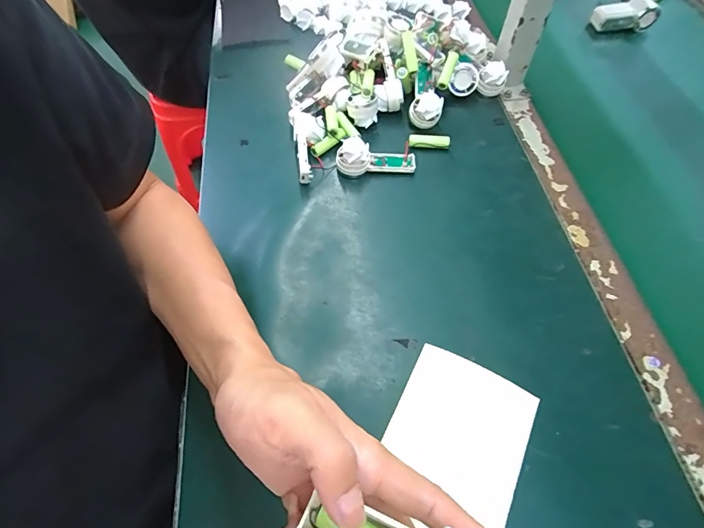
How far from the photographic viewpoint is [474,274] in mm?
432

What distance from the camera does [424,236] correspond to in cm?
46.5

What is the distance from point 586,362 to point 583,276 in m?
0.099

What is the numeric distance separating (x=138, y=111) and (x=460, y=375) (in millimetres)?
359

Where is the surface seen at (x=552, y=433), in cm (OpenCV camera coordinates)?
(16.8, 14.2, 33.5)

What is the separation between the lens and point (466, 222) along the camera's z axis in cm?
46.8

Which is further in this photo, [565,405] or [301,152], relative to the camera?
[301,152]

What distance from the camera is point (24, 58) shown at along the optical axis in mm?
203

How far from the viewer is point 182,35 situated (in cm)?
91.1

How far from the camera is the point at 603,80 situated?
612 millimetres

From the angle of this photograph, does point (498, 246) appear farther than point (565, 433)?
Yes

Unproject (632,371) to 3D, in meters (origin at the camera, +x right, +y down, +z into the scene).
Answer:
(0.256, 0.098, 0.364)

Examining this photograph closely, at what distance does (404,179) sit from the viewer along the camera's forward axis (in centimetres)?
50.0

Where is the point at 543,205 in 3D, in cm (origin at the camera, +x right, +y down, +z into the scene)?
(22.6, -6.9, 47.2)

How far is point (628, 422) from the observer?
340 millimetres

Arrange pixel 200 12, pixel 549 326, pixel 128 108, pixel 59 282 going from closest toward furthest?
pixel 59 282 → pixel 128 108 → pixel 549 326 → pixel 200 12

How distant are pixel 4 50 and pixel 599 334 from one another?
18.98 inches

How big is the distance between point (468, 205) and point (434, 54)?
22.1 cm

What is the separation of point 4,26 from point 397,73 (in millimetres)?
435

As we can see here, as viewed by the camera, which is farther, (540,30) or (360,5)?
(360,5)

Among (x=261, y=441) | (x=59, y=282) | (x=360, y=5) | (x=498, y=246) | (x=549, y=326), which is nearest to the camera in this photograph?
(x=261, y=441)

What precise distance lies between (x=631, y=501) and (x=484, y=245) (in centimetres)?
25.8

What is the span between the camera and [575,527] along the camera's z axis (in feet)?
0.998
